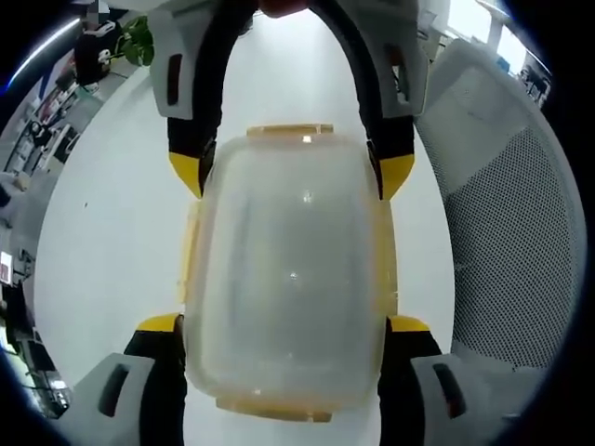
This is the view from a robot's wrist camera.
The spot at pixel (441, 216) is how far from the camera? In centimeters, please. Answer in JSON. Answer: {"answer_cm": 16.4}
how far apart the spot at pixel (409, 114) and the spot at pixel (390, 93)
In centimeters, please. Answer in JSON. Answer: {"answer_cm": 1.6}
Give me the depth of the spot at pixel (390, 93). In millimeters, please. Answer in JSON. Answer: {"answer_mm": 65}
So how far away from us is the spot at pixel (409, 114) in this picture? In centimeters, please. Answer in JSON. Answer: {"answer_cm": 7.2}
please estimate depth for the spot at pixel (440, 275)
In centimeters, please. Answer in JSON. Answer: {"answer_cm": 14.3}
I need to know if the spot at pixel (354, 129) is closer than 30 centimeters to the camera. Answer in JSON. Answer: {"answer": true}
